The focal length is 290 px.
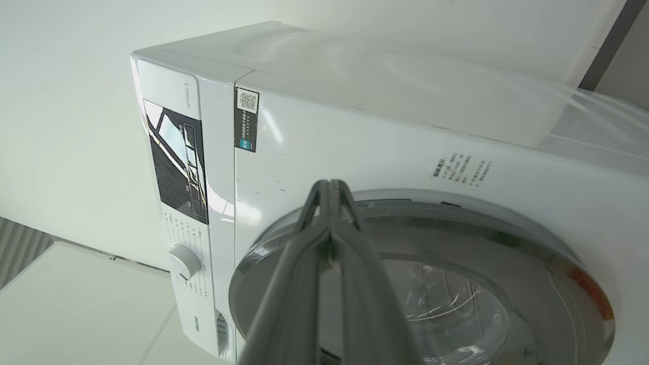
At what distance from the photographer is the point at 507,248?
255mm

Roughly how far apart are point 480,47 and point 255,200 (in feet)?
2.35

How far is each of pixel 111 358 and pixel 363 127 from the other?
175.1 cm

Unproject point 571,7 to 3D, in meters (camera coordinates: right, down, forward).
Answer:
(0.586, -0.416, 0.632)

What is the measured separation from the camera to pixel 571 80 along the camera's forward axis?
71.1 cm

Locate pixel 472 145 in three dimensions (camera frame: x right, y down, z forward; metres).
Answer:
(0.134, -0.034, 0.257)

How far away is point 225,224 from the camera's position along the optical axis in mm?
373

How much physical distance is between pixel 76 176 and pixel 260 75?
5.481ft

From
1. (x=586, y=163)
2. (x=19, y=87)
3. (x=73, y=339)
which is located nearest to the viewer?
(x=586, y=163)

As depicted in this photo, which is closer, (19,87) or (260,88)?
(260,88)

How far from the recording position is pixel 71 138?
130.0 cm

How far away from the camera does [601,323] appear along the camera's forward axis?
0.29m

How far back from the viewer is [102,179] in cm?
141.9

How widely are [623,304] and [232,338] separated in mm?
582

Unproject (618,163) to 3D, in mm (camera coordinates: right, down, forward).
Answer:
(289, -18, 267)

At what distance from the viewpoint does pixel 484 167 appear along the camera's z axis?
0.26 m

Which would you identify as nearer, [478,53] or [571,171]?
[571,171]

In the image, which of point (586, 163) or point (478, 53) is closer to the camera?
point (586, 163)

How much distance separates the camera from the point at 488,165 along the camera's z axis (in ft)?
0.86

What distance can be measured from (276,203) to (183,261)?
202 mm

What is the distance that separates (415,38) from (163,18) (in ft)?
2.60

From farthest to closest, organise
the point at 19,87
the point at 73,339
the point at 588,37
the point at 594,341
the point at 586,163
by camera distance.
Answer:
the point at 73,339
the point at 19,87
the point at 588,37
the point at 594,341
the point at 586,163

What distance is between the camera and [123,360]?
1.34 meters
